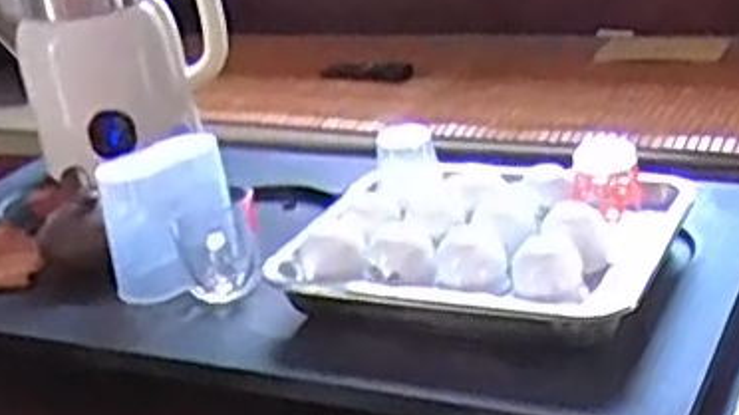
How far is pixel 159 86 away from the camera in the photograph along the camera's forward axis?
1.179 metres

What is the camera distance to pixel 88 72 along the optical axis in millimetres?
1157

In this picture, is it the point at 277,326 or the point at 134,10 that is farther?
the point at 134,10

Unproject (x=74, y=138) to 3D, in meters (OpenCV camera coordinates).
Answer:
(-0.297, -0.070, 1.166)

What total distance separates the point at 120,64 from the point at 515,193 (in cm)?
47.9

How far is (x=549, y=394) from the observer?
2.322 ft

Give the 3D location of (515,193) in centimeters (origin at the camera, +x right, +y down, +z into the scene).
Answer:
(11.7, -1.1, 88.6)

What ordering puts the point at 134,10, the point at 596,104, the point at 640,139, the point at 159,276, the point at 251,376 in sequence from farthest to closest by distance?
the point at 596,104 → the point at 640,139 → the point at 134,10 → the point at 159,276 → the point at 251,376

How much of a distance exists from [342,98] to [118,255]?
35.12 inches

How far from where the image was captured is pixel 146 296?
3.077 ft

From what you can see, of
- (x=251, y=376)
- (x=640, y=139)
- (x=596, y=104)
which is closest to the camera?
(x=251, y=376)

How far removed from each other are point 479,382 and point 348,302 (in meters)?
0.128

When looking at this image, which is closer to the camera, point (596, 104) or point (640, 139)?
point (640, 139)

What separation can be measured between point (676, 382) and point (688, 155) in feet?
2.655

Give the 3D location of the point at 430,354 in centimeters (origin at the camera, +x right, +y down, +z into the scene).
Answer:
(4.2, 10.1, 76.6)

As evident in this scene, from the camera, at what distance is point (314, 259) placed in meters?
0.848

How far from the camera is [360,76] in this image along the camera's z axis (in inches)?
73.87

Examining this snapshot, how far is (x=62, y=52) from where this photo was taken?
1.146 m

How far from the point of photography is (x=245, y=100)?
1776 millimetres

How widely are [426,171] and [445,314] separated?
0.196 meters

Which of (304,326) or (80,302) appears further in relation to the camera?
(80,302)

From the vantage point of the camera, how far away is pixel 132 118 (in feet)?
3.875

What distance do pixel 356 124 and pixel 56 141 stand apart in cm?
60.5
